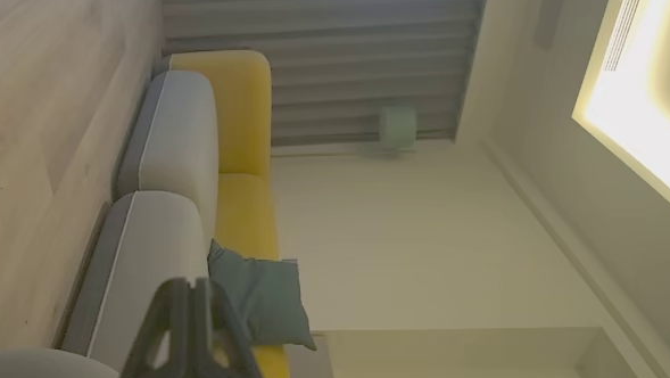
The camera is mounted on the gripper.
Relative to the camera, the spot at pixel (47,124) sits at a depth of 1.29 m.
The nearer to the camera, of the spot at pixel (601,190) and the spot at pixel (148,27), is the spot at pixel (148,27).
Measured from the camera, the spot at pixel (259,27) is 3.80 m away.
The camera sees the spot at pixel (570,67) at a depth of 3.84 m.
The scene depth at the spot at pixel (331,216) is 3.59 m.
The camera's distance to the spot at pixel (281,212) comes out to 3.54 m.
The straight-line distance between the spot at pixel (570,67) and the spot at pixel (331,216) is 1.72 m.
